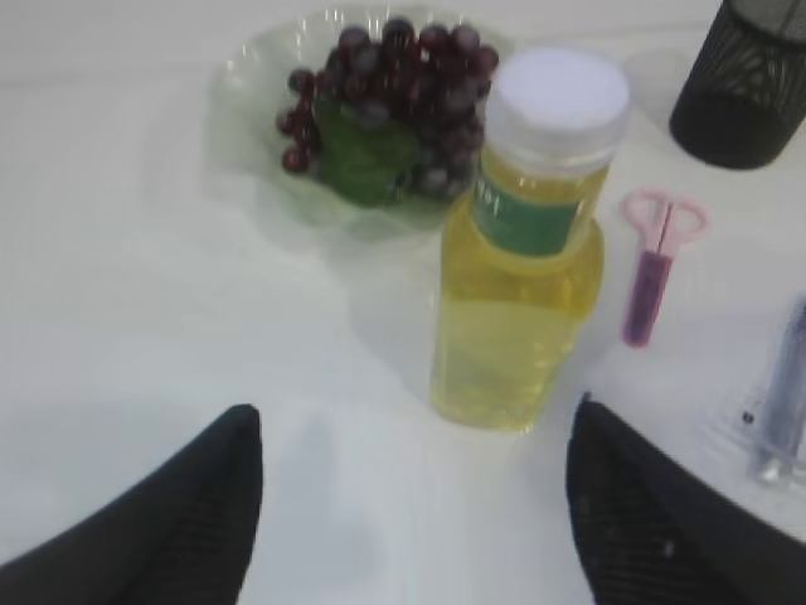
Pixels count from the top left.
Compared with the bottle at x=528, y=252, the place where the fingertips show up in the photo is lower.
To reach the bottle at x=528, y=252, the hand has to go right.
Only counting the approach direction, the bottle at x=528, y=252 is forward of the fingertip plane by 98 mm.
